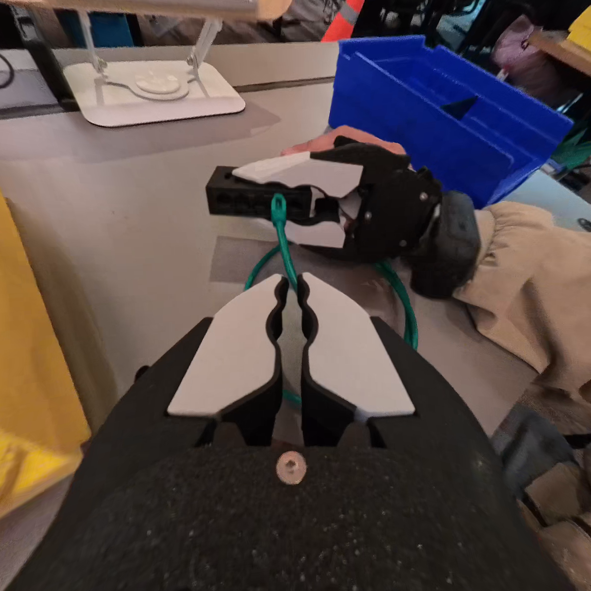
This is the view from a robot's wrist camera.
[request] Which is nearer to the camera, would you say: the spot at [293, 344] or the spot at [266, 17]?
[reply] Between the spot at [293, 344] and the spot at [266, 17], the lens is nearest to the spot at [293, 344].
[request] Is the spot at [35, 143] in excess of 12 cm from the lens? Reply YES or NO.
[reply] YES
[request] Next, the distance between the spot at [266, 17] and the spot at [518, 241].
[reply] From the spot at [266, 17] to the spot at [518, 241] it is 38.9 cm.
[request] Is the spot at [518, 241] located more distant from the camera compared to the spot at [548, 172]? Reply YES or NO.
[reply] NO
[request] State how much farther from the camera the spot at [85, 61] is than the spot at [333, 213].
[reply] The depth of the spot at [85, 61] exceeds that of the spot at [333, 213] by 16.6 cm.
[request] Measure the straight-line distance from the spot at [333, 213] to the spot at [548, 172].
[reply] From the spot at [333, 213] to the spot at [548, 172] it is 157.1 cm.
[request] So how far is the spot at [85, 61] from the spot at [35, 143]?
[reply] The distance of the spot at [85, 61] from the spot at [35, 143] is about 21.3 cm.
